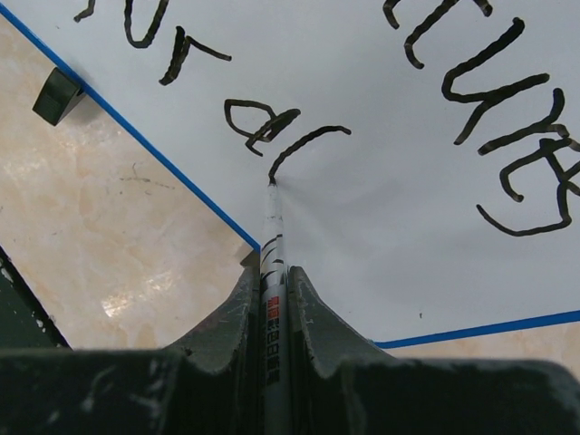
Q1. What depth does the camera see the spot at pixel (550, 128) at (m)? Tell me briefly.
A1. In this image, the depth of the spot at pixel (550, 128) is roughly 0.121 meters.

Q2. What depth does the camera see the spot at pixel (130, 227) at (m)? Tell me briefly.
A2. In this image, the depth of the spot at pixel (130, 227) is roughly 0.242 meters.

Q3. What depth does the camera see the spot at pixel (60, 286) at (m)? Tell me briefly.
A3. In this image, the depth of the spot at pixel (60, 286) is roughly 0.241 meters.

